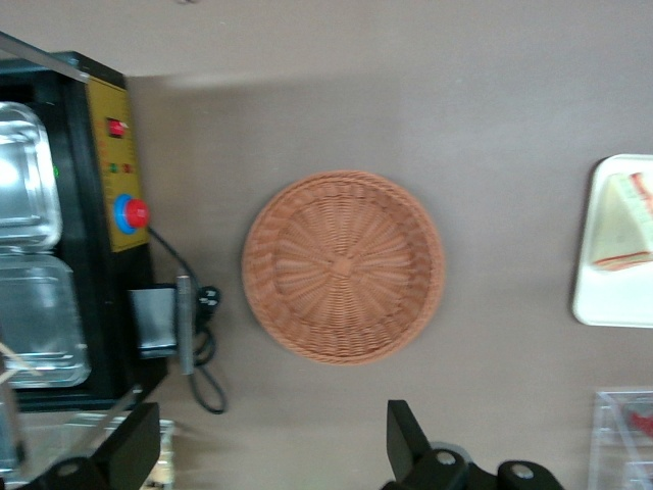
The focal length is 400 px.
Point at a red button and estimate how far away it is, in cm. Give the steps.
Position in the image: (137, 213)
Opposite edges: (136, 199), (136, 227)
Size in the image = 227 - 199 = 28 px
Physical size ≈ 3.9 cm
Distance = focal length * physical size / size in the image = 400 * 3.9 / 28 = 55.7 cm
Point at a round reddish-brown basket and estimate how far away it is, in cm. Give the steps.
Position in the image: (343, 257)
Opposite edges: (243, 267), (444, 267)
Size in the image = 444 - 243 = 201 px
Physical size ≈ 29.3 cm
Distance = focal length * physical size / size in the image = 400 * 29.3 / 201 = 58.3 cm
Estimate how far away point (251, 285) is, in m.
0.590
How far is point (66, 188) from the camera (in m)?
0.494
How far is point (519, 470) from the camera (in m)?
0.098
